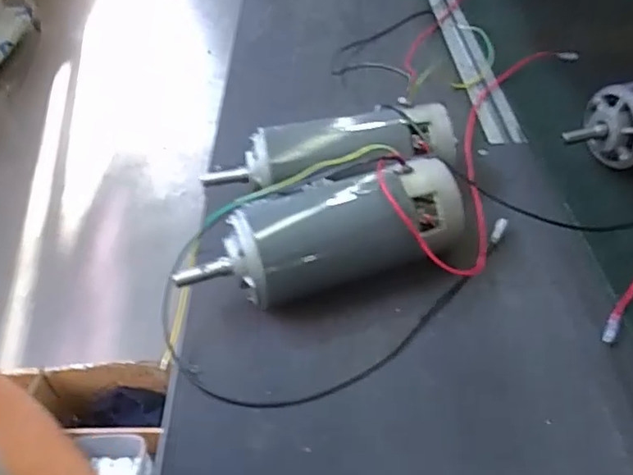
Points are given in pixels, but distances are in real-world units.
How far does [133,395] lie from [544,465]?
72.0cm

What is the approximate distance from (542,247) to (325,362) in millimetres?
205

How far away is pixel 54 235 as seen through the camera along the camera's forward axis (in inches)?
70.47

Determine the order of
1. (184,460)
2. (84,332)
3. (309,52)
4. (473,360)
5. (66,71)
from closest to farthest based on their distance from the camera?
(184,460)
(473,360)
(309,52)
(84,332)
(66,71)

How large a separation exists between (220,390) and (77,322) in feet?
4.853

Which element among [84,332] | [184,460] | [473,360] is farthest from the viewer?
[84,332]

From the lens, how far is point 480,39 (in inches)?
30.30

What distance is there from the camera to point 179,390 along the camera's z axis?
43.1 centimetres

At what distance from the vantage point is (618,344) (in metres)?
0.437

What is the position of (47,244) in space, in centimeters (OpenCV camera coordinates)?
(-79.9, 2.2, 177.7)

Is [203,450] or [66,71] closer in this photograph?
[203,450]

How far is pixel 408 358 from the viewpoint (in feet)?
1.477

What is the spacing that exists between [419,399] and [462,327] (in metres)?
0.074

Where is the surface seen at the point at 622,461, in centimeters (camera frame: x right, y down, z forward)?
(19.4, 14.2, 37.4)

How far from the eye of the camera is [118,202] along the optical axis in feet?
6.081

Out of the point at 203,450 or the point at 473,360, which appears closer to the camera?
the point at 203,450

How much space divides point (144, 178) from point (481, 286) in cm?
158.5

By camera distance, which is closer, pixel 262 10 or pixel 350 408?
pixel 350 408

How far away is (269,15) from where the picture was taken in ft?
3.054

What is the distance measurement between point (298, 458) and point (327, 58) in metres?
0.602

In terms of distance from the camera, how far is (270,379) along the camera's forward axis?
44.0cm

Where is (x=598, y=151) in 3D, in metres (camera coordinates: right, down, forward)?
(0.283, -0.086, 0.594)

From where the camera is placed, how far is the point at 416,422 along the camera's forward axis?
41.2cm
